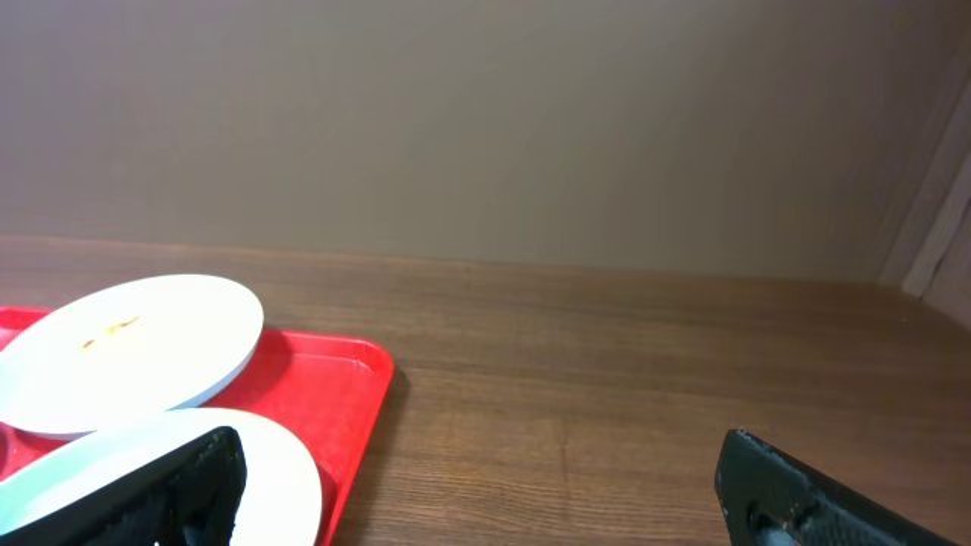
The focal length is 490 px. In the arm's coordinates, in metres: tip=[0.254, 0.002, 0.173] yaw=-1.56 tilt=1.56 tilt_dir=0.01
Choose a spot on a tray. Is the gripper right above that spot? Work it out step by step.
Tray: at (326, 396)
Where the gripper would land: below the image
Offset right in the image ≈ -0.108 m
Offset up in the image ≈ 0.228 m
Image right, in the arm's axes = (cos(yaw), sin(yaw)) = (cos(-1.56), sin(-1.56)) = (0.011, -1.000)
Image up, in the arm's axes = (-sin(yaw), cos(yaw)) = (1.000, 0.011)
Move = offset right × image right + offset up × image up = -0.108 × (0.011, -1.000) + 0.228 × (1.000, 0.011) = (0.227, 0.111) m
Goal = tip + move = (0.254, 0.002) + (0.227, 0.111) = (0.481, 0.113) m
Distance to move = √(0.227² + 0.111²) = 0.253 m
Lined up (within 0.02 m)? 0.253 ≥ 0.02, so no
